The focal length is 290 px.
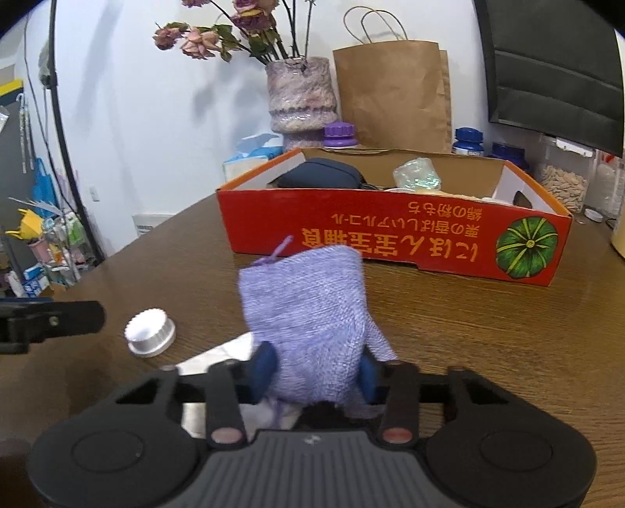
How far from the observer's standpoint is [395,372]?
89 millimetres

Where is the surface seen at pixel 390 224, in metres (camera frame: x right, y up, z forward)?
(0.061, 0.046, 0.224)

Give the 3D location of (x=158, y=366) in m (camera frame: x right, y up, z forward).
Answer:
(-0.109, -0.059, 0.177)

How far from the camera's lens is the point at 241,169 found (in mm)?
529

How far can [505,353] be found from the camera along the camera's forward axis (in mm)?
157

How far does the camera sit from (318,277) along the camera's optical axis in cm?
15.0

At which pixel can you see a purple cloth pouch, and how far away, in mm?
(309,309), 144 mm

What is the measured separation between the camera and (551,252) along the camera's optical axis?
181mm

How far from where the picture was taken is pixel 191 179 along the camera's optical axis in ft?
2.68

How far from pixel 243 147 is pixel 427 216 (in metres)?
0.44

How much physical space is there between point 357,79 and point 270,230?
1.254 ft

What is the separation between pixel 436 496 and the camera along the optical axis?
3.7 cm

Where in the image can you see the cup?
[150, 332]

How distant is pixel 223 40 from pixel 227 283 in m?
0.48

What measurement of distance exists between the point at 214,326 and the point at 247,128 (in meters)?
0.62

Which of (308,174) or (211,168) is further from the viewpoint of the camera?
(211,168)

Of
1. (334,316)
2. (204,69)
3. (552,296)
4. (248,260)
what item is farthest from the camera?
(204,69)

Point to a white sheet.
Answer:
(219,356)

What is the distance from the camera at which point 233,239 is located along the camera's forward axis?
291 mm

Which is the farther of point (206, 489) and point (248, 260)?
point (248, 260)
